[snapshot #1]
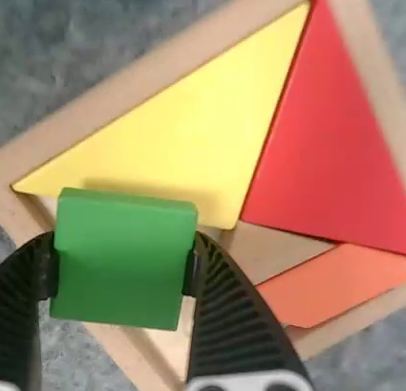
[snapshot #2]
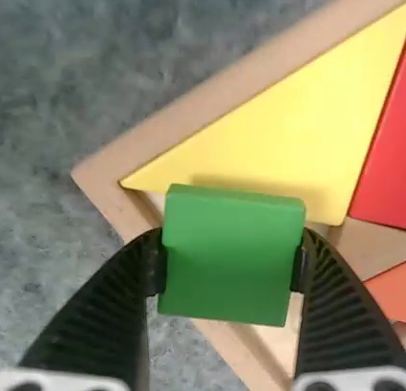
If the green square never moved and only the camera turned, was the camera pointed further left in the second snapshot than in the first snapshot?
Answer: yes
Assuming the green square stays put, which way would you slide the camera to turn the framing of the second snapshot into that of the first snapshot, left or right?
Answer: right
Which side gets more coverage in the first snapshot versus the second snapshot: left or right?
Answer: right
